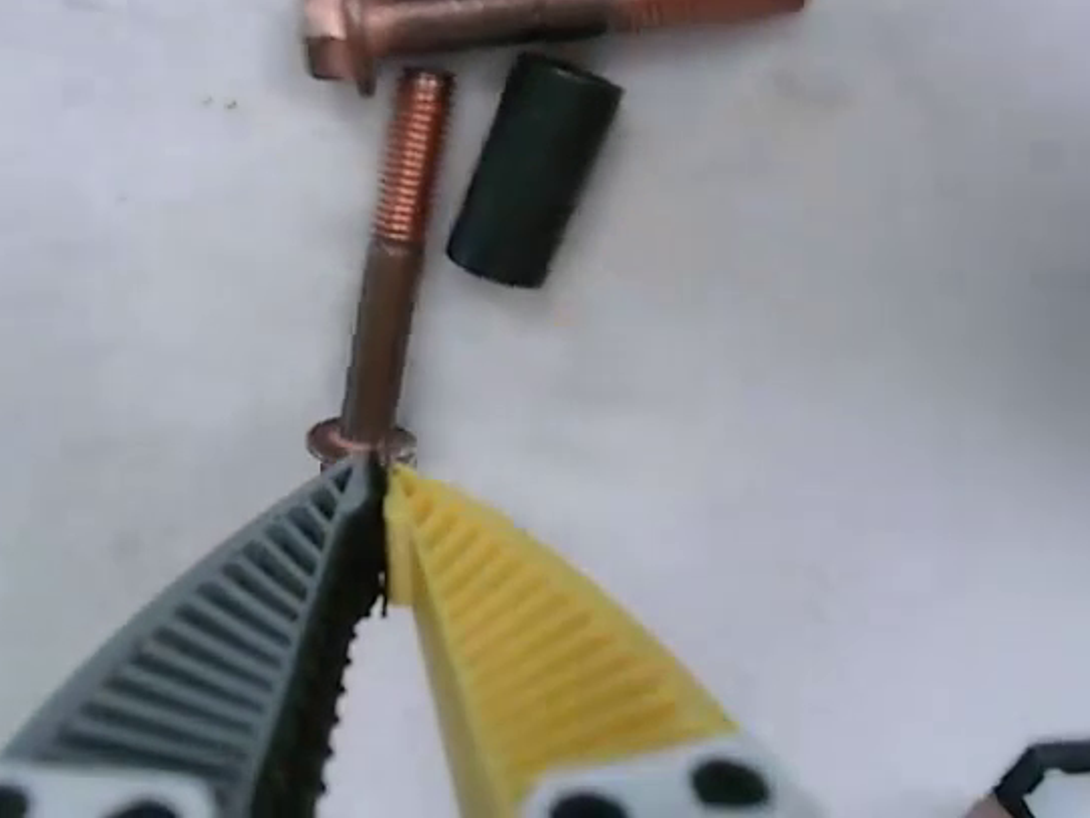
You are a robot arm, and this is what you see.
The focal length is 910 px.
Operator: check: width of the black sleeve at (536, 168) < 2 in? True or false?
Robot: true
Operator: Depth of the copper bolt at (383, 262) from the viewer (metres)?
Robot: Estimated at 0.173 m.
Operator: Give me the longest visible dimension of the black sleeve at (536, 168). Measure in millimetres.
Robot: Maybe 41 mm.
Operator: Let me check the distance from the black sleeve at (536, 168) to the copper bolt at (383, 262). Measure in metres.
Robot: It comes to 0.035 m.
